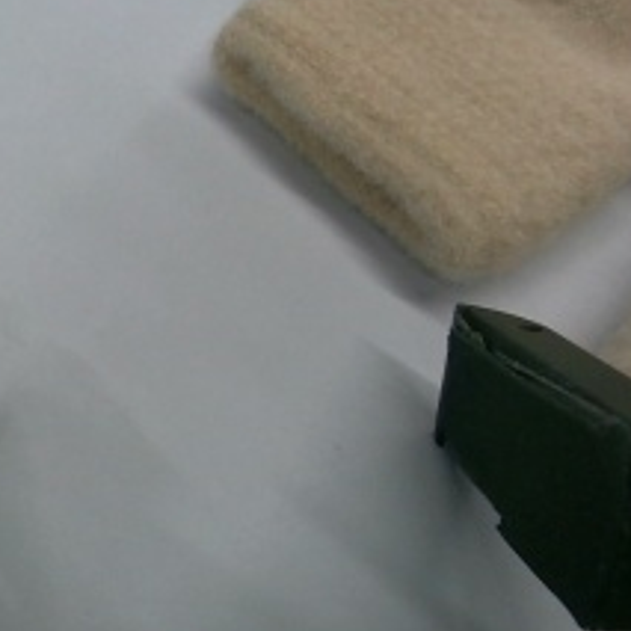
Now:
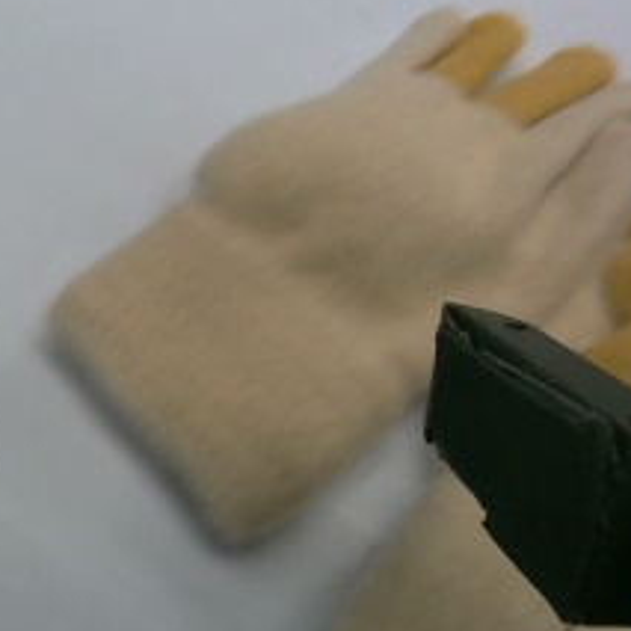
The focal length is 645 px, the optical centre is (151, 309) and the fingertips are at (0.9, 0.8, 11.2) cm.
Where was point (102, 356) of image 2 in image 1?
[295, 69]
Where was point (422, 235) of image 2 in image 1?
out of view
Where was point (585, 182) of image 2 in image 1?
out of view
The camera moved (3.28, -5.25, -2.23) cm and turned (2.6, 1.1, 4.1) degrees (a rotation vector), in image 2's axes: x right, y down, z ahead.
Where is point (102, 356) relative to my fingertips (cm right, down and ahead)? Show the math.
Same point in image 1: (295, 69)
Lens distortion: small
With the camera's turn undone = (295, 69) rotated by (-2.6, -1.1, -4.1) degrees = (264, 94)
Disparity in y = 94 - 356 = -262 px
Pixels from centre = 94 - 309 = -215 px
Depth = (focal length * move down - pixels from centre * move ahead) / disparity = (645 * (-5.25) - (-215) * (-2.23)) / (-262) = (-3386.25 - 479.45) / (-262) = -3865.7 / (-262) = 14.8 cm
Right of the camera = (x - centre x) * depth / focal length = (102 - 151) * 14.8 / 645 = -1.1 cm
Down from the camera = (y - centre y) * depth / focal length = (356 - 309) * 14.8 / 645 = 1.1 cm
Offset = (right, down, depth) - fingertips = (-1.1, 1.1, 14.8) - (0.9, 0.8, 11.2) = (-2.0, 0.3, 3.6) cm
If I closed now, would that point be between the fingertips? no
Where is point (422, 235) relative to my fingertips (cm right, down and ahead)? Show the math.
Same point in image 1: out of view, so can't triangulate
Depth by eye ~ 15.4 cm
Right of the camera = (x - centre x) * depth / focal length = (422 - 151) * 15.4 / 645 = 6.5 cm
Down from the camera = (y - centre y) * depth / focal length = (235 - 309) * 15.4 / 645 = -1.8 cm
Offset = (right, down, depth) - fingertips = (6.5, -1.8, 15.4) - (0.9, 0.8, 11.2) = (5.6, -2.6, 4.2) cm
If I closed now, would that point be between the fingertips? no
